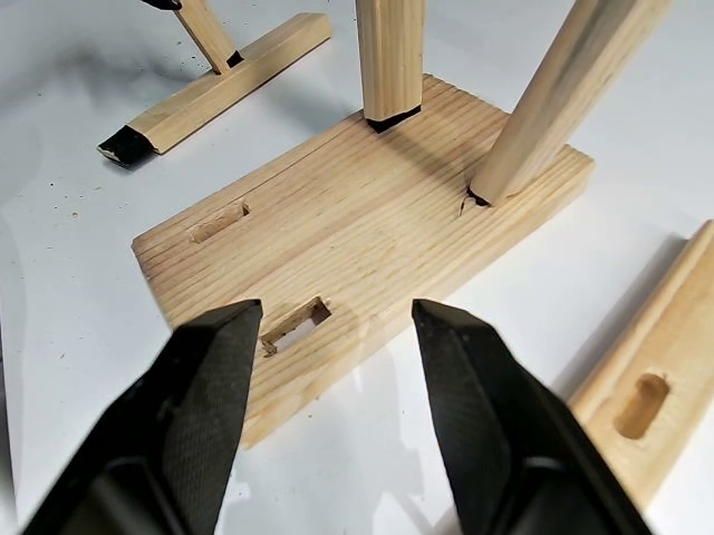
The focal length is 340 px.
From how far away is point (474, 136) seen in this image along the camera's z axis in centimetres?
19.8

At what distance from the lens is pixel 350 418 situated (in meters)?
0.16

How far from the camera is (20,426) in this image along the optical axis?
0.17 m

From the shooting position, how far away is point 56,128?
31.7 cm

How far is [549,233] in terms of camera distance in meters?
0.19

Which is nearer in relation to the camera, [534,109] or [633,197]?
[534,109]

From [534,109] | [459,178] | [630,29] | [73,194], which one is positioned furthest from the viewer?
[73,194]

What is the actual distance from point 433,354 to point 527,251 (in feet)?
0.43

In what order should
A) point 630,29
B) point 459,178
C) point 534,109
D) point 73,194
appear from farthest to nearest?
point 73,194 → point 459,178 → point 534,109 → point 630,29

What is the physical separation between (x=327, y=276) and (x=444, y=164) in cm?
9.4

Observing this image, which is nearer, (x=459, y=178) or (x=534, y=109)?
(x=534, y=109)

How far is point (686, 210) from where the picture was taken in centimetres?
18.5

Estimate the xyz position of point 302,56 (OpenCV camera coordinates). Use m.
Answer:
(-0.045, -0.216, 0.316)

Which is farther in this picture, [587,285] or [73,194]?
[73,194]

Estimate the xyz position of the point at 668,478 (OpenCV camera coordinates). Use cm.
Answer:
(12.4, 7.4, 12.9)

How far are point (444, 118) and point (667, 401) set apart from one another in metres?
0.18

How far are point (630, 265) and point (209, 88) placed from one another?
0.32 meters

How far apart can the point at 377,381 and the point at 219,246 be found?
111 millimetres

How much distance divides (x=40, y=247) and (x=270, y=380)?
21.9 centimetres

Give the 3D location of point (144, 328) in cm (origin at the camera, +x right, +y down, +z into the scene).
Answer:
(-12.0, 2.4, 19.7)

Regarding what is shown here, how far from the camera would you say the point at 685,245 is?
6.29 inches

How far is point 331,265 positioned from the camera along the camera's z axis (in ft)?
0.54

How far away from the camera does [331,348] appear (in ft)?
0.48
